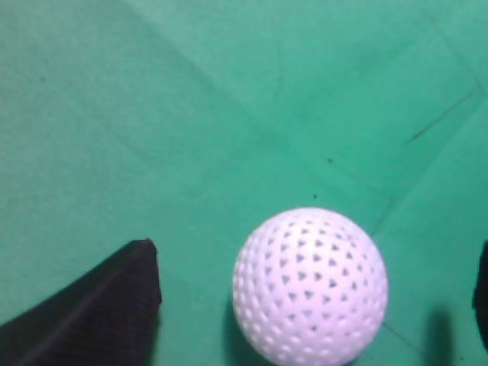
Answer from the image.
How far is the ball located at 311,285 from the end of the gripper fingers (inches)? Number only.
0.6

